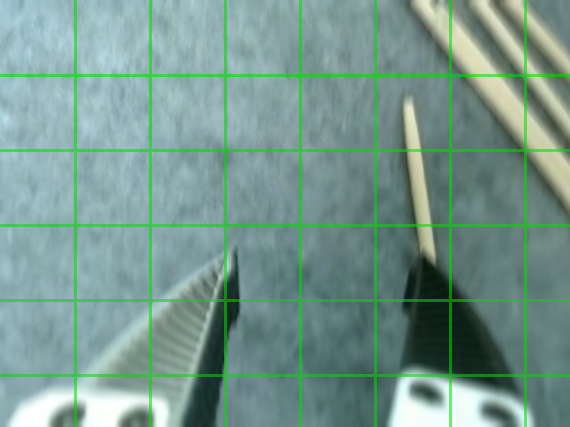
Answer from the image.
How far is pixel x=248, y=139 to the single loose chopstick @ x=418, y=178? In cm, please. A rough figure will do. about 7 cm
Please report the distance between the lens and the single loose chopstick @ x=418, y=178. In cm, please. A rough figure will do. about 16 cm
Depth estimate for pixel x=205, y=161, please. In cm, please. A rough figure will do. about 15 cm
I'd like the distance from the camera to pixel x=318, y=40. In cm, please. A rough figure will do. about 16 cm
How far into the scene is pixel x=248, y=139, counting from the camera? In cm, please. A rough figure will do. about 15 cm
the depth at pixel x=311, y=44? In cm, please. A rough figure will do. about 16 cm
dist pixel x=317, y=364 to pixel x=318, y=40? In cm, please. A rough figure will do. about 13 cm
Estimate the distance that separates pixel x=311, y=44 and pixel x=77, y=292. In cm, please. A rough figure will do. about 13 cm
